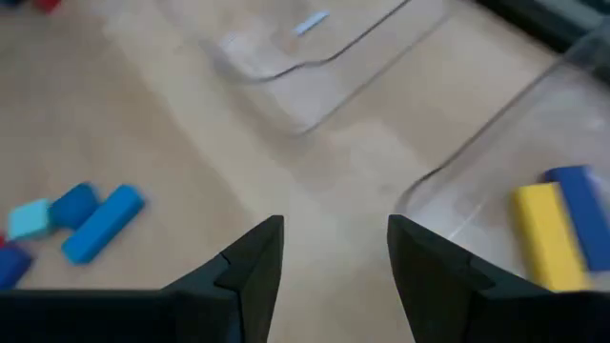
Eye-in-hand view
Moving sideways at a steady speed, the yellow bar at (547, 229) would exit the picture quickest by heading which way, left or right?
right

Drag the blue block at (581, 206) horizontally toward the nearest side edge of the frame. Which of its sides is at the front, right or left?
right

